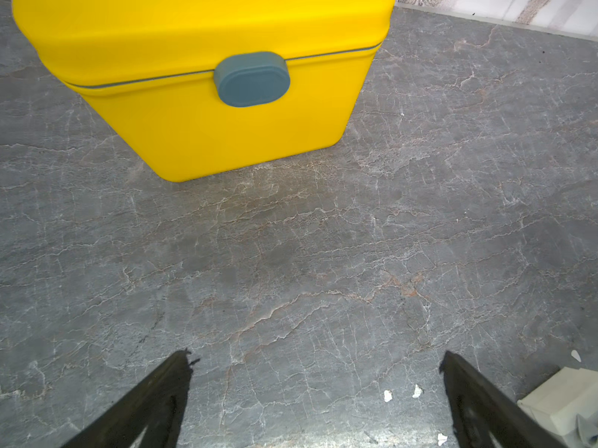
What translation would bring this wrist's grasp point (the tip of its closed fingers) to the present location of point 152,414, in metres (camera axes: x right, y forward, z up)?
(-0.051, -0.015, -0.005)

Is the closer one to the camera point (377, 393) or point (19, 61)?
point (377, 393)

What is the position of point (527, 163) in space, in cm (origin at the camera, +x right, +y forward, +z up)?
(30.8, 31.5, 7.6)

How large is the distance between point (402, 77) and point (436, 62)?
0.219ft

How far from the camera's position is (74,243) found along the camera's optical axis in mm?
240

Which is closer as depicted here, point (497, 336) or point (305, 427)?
point (305, 427)

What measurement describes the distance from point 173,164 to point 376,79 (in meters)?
0.269

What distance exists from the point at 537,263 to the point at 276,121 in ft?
1.084

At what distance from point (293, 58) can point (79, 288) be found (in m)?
0.250

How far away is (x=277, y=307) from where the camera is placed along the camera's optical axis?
240 mm

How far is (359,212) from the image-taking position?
0.897 ft

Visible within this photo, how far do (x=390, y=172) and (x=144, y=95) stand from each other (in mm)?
243

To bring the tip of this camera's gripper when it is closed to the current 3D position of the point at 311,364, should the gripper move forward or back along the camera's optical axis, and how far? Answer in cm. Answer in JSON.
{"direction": "forward", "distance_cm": 13.3}

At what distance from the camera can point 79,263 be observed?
0.775 ft

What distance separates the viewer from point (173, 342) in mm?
225

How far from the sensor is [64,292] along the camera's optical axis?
229mm

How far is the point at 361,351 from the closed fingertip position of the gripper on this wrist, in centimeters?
16.2

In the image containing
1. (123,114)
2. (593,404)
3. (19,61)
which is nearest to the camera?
(123,114)

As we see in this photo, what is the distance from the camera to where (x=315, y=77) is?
185mm

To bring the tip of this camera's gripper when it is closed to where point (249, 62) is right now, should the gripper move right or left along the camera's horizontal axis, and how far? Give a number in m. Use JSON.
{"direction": "left", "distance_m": 0.036}

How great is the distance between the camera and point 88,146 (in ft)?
0.878

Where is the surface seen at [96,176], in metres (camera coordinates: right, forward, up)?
(-0.196, 0.259, 0.043)

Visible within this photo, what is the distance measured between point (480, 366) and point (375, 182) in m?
0.206

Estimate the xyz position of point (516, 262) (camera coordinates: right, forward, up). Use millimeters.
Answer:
(253, 275, -42)

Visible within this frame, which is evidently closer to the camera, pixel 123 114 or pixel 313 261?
pixel 123 114

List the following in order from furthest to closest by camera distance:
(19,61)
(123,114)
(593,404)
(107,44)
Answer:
(19,61)
(593,404)
(123,114)
(107,44)

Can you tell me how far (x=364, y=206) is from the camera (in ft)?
0.906
